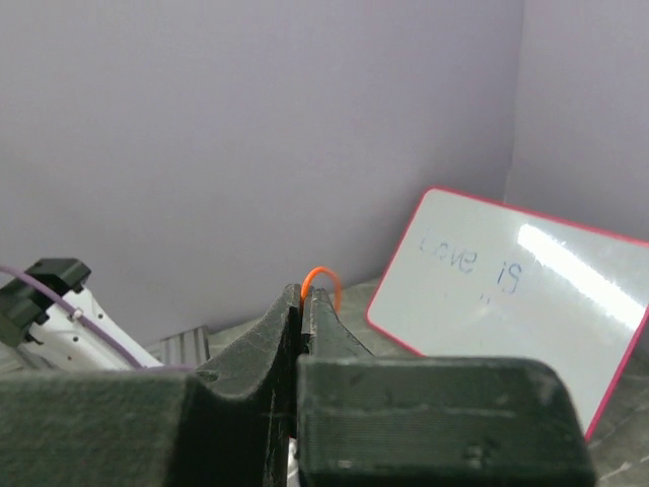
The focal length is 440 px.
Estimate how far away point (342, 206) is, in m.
0.86
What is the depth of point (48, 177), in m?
0.66
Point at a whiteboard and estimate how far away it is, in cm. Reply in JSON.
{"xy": [511, 283], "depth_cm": 70.3}
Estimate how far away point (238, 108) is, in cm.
69.5
